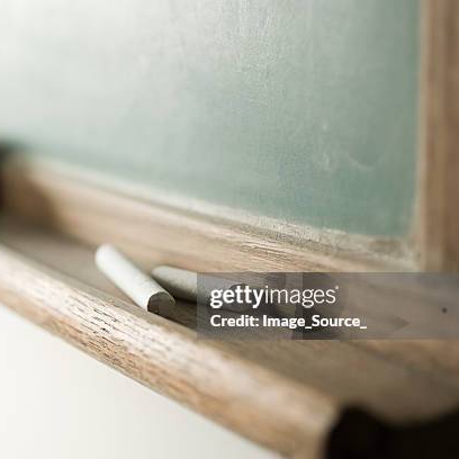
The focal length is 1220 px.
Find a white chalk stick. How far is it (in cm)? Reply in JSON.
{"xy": [133, 281], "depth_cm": 45.3}
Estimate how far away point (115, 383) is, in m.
0.426
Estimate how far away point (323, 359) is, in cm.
38.9
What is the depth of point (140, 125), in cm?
48.4
